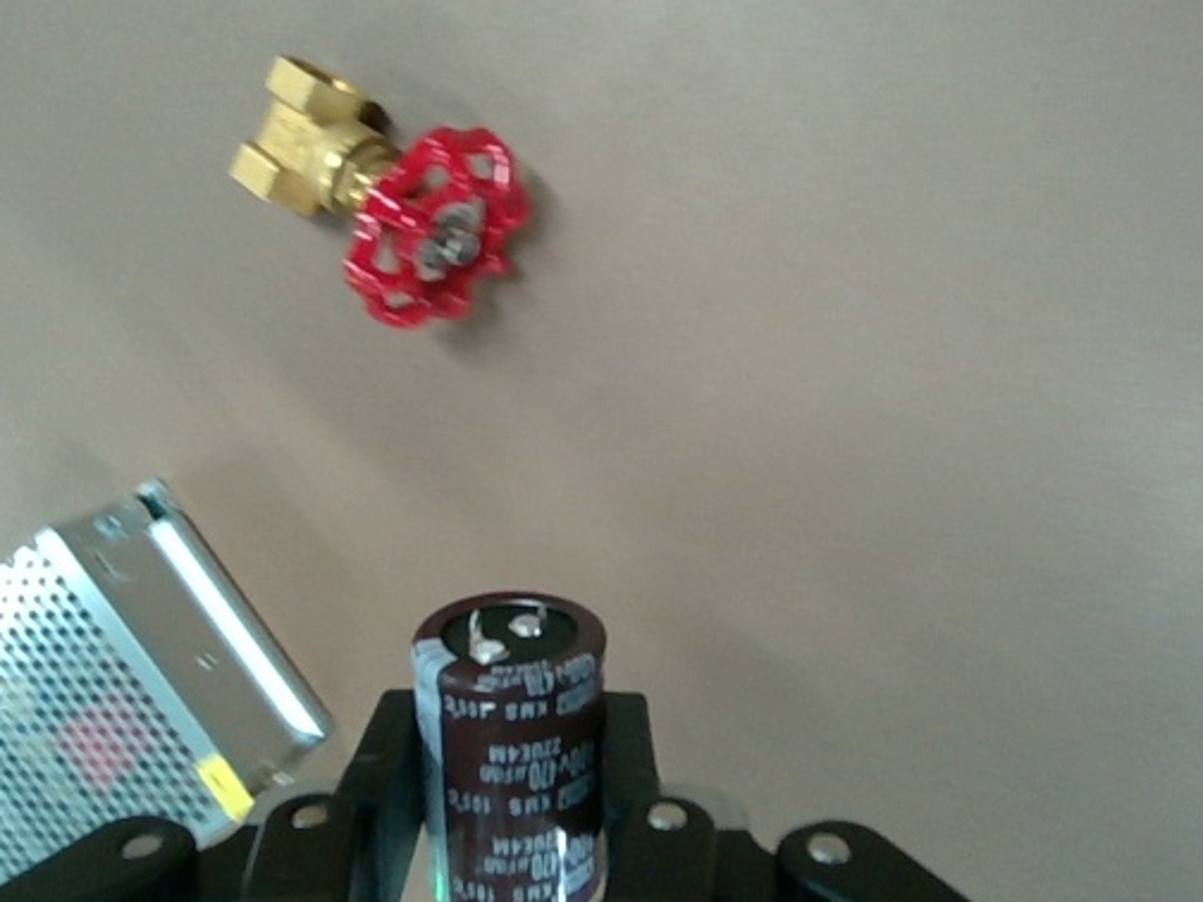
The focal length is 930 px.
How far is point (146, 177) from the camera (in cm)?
26.9
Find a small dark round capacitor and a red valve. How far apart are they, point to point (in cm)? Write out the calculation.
Small dark round capacitor: at (504, 662), depth ≈ 13.8 cm
Red valve: at (442, 213), depth ≈ 20.7 cm
Offset in the image plane ≈ 8.5 cm
Depth offset = 20.7 − 13.8 = 6.9 cm
Distance = √(offset in the image plane² + depth offset²) = √(8.5² + 6.9²) = 10.9 cm
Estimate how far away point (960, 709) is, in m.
0.243
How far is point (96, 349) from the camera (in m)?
0.287
